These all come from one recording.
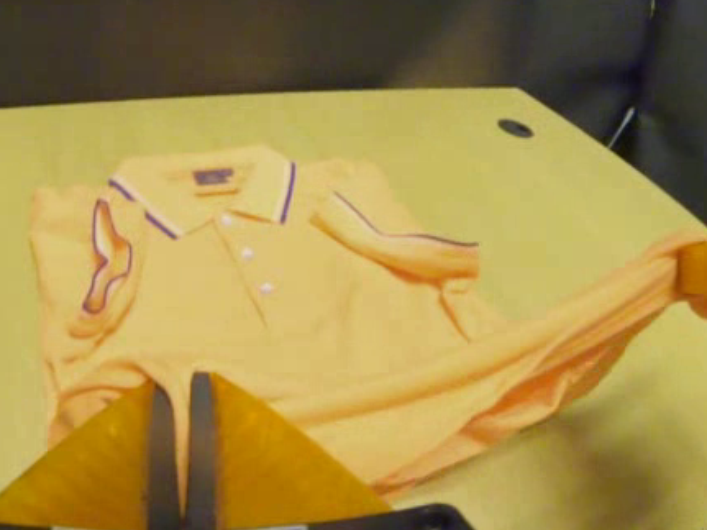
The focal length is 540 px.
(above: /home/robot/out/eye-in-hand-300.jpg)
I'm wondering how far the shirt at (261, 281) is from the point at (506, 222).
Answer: roughly 28.4 centimeters
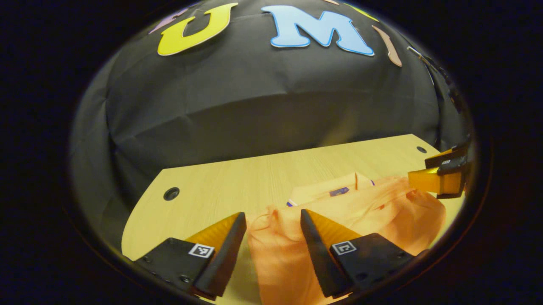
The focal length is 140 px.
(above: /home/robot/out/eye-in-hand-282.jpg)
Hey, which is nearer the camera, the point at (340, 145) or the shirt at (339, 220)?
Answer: the shirt at (339, 220)
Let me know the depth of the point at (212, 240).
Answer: roughly 8.0 centimeters
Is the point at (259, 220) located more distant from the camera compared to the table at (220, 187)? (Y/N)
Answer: N
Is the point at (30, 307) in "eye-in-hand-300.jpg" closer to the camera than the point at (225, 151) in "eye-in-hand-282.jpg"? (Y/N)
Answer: Y
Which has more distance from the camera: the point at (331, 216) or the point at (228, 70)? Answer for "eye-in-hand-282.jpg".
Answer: the point at (228, 70)
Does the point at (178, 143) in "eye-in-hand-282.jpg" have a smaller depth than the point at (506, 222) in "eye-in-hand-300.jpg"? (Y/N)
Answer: Y
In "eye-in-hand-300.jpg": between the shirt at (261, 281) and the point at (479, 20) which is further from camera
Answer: the point at (479, 20)
